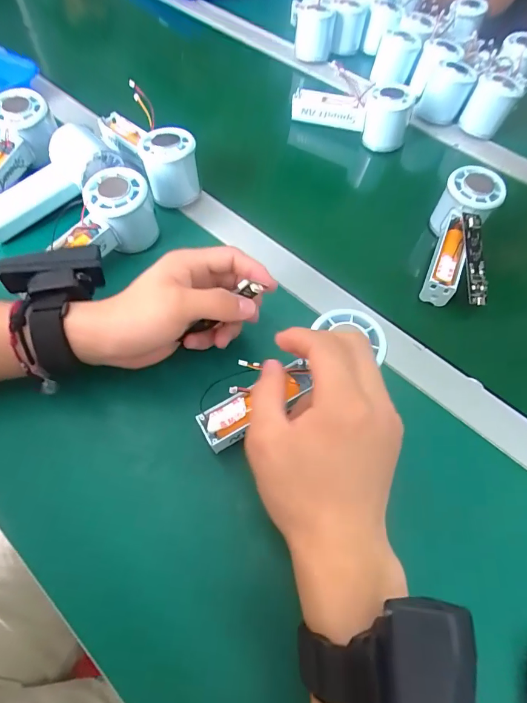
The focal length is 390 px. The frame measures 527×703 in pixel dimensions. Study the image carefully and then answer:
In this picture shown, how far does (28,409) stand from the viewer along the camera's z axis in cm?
30.9

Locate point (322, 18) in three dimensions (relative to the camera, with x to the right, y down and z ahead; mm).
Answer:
(92, -518, 609)

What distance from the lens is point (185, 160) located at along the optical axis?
393mm

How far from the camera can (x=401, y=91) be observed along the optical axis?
47.4cm

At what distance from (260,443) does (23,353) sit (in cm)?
18.8

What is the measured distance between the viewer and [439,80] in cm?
50.4

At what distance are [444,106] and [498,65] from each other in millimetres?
140

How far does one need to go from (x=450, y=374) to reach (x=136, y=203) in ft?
1.05

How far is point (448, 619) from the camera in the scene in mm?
152

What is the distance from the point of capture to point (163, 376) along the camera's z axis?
0.32m

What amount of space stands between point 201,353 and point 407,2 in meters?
0.75

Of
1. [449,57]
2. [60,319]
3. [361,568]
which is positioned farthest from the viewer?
[449,57]

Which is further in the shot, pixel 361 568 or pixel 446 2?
pixel 446 2

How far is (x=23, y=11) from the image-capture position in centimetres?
108.6

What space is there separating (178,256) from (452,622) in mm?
263

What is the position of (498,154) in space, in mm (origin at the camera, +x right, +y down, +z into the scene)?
(332, -278, 552)

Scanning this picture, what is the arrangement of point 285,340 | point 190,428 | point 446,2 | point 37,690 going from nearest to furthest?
point 285,340, point 190,428, point 37,690, point 446,2

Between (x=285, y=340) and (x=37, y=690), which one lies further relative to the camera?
(x=37, y=690)

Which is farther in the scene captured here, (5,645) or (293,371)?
(5,645)

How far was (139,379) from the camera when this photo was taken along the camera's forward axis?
31.6 cm

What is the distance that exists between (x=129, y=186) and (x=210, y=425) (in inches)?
9.24

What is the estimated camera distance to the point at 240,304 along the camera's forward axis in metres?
0.28

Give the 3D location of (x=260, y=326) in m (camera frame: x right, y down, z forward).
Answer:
(-0.003, -0.023, 0.363)
